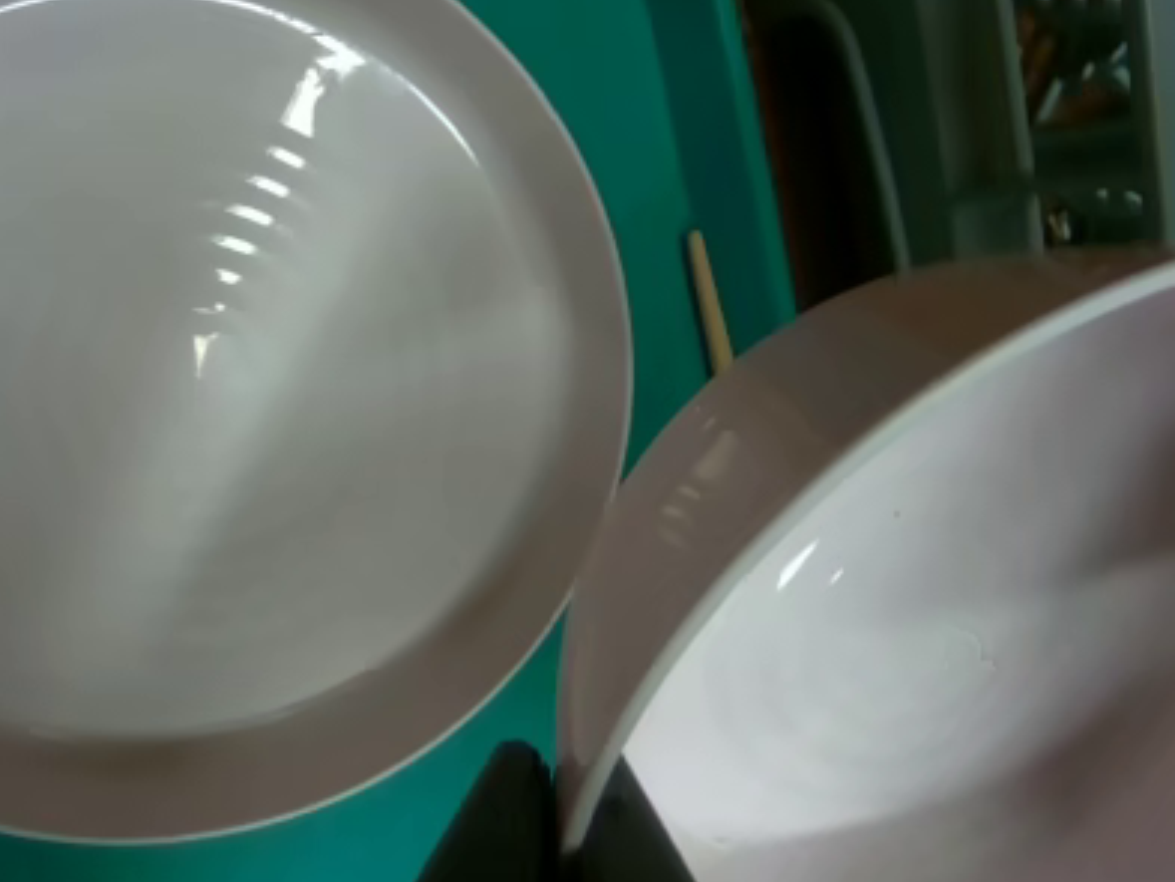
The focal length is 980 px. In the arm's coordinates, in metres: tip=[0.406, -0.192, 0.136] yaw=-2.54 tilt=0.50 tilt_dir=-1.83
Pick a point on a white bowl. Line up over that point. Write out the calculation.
White bowl: at (115, 324)
Where the gripper would land: (323, 510)
Offset right in the image ≈ -0.042 m
Offset up in the image ≈ 0.042 m
Image right, in the arm's axes = (cos(yaw), sin(yaw)) = (cos(-2.54), sin(-2.54)) = (-0.824, -0.566)
Image up, in the arm's axes = (-sin(yaw), cos(yaw)) = (0.566, -0.824)
Move = offset right · image right + offset up · image up = -0.042 · (-0.824, -0.566) + 0.042 · (0.566, -0.824) = (0.058, -0.011) m
New position = tip + move = (0.406, -0.192) + (0.058, -0.011) = (0.464, -0.203) m
Distance to move = √(0.058² + (-0.011)²) = 0.059 m
Lined up already (within 0.02 m)? 0.059 ≥ 0.02, so no
